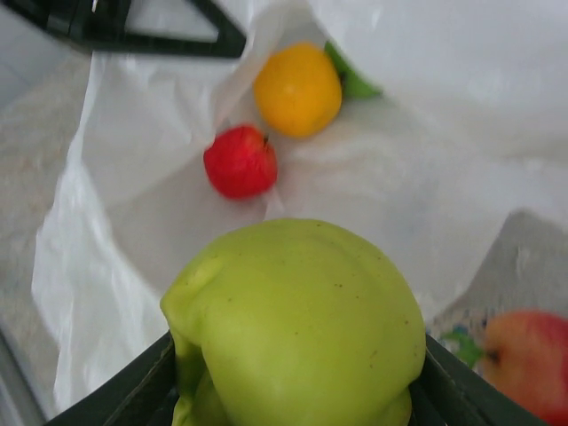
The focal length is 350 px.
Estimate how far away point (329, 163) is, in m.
0.318
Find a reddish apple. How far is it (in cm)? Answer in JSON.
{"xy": [528, 364], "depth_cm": 17.8}
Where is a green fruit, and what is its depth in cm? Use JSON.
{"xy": [297, 328], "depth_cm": 6.7}
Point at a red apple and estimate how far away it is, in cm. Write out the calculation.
Location: (240, 161)
Endpoints: (227, 129), (254, 196)
Span in pixels = sqrt((254 - 227)^2 + (196 - 129)^2) = 72 px
Actual span ≈ 6.1 cm
Depth = focal length * actual span / span in pixels = 350 * 6.1 / 72 = 29.7 cm
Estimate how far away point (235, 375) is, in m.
0.067
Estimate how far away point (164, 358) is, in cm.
7.3
